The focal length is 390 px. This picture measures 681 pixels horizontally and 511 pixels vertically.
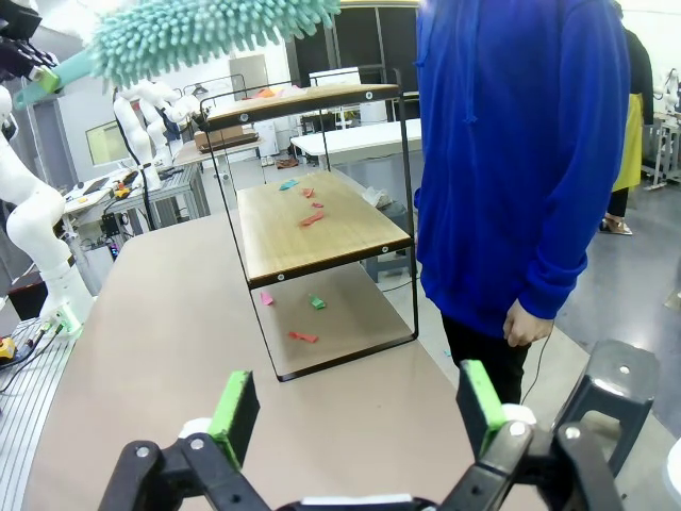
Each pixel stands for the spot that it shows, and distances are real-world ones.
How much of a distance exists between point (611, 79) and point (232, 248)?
0.84m

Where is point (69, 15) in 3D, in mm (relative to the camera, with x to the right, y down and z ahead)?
(-2982, -2733, 2757)

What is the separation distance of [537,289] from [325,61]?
24.677 ft

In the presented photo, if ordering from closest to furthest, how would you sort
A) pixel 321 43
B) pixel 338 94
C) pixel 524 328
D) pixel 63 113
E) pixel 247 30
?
pixel 247 30 → pixel 338 94 → pixel 524 328 → pixel 63 113 → pixel 321 43

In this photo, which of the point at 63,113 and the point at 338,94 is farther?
the point at 63,113

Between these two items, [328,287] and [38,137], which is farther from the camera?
[38,137]

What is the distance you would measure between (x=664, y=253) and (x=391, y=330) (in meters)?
2.73

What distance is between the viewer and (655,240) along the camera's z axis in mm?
2243

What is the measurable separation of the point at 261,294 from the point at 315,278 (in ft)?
0.35

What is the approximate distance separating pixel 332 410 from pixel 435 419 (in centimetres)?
12.5

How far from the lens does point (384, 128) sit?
224.0cm

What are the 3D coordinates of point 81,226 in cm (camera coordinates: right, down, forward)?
(-176.3, -26.2, 217.0)

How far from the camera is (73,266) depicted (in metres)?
0.90

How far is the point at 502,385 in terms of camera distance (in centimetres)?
79.9

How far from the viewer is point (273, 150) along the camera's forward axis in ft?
20.04

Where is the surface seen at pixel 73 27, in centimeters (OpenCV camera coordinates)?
(-311.8, -276.7, 303.1)

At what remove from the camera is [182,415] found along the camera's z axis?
45.5 centimetres

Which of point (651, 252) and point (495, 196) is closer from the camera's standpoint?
point (495, 196)

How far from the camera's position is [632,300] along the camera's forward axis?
1752 millimetres

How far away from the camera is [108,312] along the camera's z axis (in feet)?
2.35

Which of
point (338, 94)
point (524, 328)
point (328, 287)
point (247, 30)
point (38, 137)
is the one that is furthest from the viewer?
point (38, 137)

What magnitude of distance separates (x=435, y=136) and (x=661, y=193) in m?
3.90

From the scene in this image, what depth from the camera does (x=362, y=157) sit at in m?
1.89
